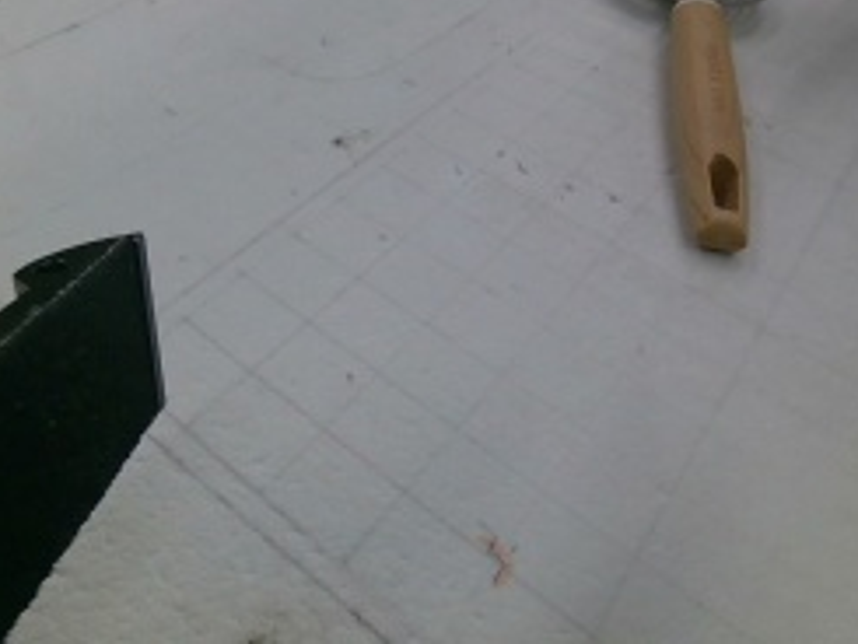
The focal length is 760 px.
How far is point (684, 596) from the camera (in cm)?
15.5
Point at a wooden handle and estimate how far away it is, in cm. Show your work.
Location: (705, 82)
Edge pixels: (673, 128), (739, 124)
Size in the image = √((739 − 673)² + (128 − 124)²) = 66 px
Physical size ≈ 2.2 cm
Distance = focal length × physical size ÷ size in the image = 760 × 2.2 ÷ 66 = 25.3 cm
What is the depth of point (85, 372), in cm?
7.9
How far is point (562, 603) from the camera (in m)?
0.152
